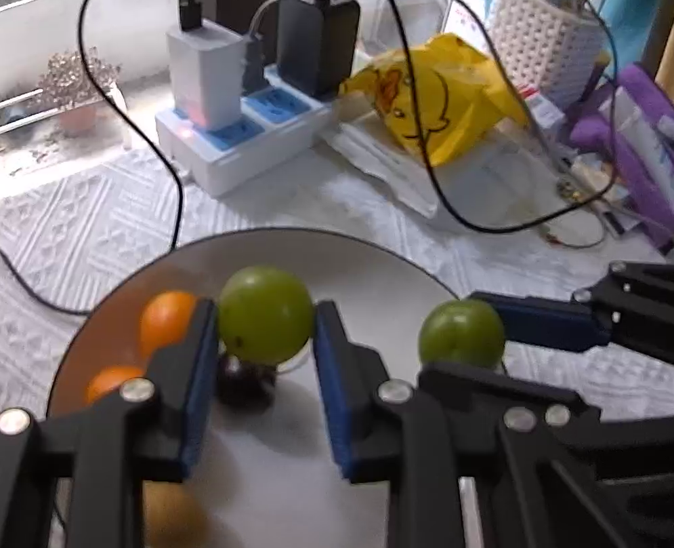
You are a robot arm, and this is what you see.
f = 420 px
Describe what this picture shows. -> Black robotic grippers hold round green fruits over a plate with orange and dark fruits on a table with a white patterned cloth, with a power strip, cables and a yellow bag behind it.
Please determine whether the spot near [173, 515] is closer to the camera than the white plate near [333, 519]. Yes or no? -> Yes.
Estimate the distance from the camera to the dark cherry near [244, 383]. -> Around 14.4 cm.
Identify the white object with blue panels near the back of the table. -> It is a power strip with chargers plugged into it.
